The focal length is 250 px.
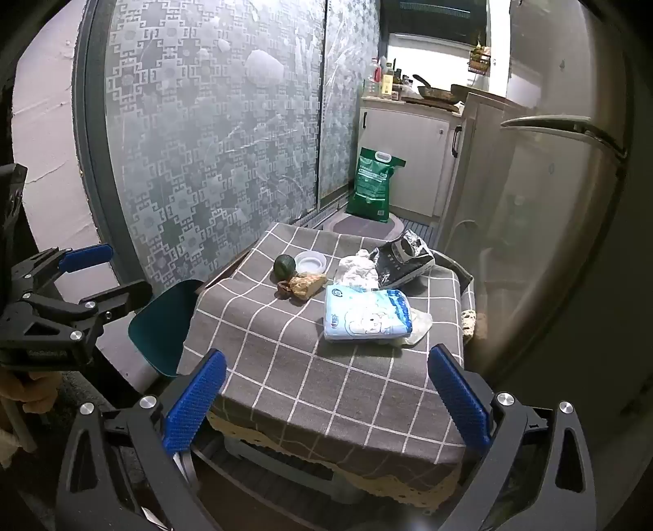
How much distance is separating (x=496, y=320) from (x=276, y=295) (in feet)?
0.768

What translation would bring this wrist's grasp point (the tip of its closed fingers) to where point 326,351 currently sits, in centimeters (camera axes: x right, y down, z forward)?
(-0.1, 2.7, 7.3)

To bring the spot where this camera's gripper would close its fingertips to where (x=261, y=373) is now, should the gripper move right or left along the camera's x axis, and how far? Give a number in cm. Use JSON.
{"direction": "left", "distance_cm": 5.7}

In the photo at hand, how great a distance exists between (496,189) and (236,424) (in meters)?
0.493

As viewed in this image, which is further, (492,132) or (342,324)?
(492,132)

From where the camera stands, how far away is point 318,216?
128.4 cm

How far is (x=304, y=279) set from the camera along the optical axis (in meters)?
0.270

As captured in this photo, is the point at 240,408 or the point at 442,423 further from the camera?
the point at 240,408

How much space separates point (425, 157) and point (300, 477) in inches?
59.14

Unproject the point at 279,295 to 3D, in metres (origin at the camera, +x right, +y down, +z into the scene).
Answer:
(-0.052, 0.022, 0.276)

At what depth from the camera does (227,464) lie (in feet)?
1.425

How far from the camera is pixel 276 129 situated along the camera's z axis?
77.1 centimetres

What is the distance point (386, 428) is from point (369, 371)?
5.1 cm

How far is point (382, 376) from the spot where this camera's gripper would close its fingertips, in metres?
0.086

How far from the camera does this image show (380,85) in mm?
1152

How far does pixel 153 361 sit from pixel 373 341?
20.29 inches

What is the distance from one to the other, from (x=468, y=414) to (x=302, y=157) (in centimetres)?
107.5

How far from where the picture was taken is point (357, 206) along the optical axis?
146.0 cm

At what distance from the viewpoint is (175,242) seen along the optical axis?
58.3 cm

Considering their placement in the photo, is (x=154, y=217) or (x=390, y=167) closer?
(x=154, y=217)

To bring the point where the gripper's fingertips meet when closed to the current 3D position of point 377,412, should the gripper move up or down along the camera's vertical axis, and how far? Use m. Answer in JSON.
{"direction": "down", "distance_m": 0.072}

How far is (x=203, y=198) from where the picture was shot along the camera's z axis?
24.29 inches

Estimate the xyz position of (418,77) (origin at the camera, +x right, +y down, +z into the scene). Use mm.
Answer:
(518, -1108, 1006)

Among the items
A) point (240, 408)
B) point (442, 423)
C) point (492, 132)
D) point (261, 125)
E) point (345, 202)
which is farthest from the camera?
point (345, 202)

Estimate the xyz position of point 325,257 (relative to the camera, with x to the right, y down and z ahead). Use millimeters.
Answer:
(0, -24, 334)

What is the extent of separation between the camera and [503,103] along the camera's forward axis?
33.6cm

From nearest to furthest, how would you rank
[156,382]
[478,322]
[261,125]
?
[478,322], [156,382], [261,125]
